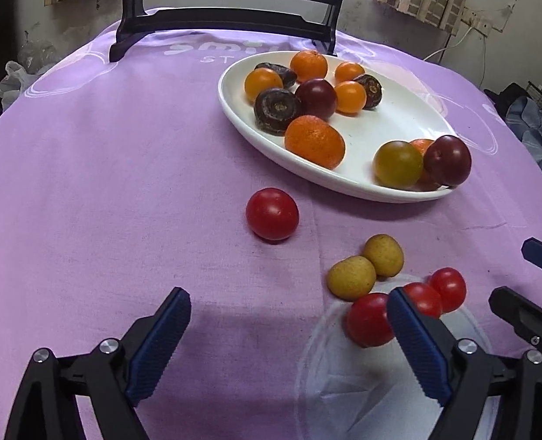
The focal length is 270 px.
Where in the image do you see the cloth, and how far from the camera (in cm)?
(94, 194), 16.6 cm

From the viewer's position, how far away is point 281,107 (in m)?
0.21

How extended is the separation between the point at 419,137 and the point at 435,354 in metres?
0.27

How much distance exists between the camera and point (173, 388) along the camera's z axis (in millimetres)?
109

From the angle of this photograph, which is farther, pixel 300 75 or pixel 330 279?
pixel 300 75

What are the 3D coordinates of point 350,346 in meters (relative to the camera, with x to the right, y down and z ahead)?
(0.044, 0.071, 0.134)

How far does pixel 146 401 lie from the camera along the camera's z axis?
10.2cm

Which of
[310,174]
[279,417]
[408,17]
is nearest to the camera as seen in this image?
[279,417]

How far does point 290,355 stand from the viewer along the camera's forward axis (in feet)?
0.42

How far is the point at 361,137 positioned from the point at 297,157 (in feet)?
0.38

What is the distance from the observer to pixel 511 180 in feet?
0.87

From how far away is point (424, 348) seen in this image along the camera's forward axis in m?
0.07

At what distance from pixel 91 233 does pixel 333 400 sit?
0.18 meters

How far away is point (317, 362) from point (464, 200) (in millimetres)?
221

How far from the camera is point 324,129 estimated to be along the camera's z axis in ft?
0.57

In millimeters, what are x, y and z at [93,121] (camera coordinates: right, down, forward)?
(-176, -96, 210)

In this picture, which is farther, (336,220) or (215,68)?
(215,68)

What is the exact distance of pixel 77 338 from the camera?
0.11 m
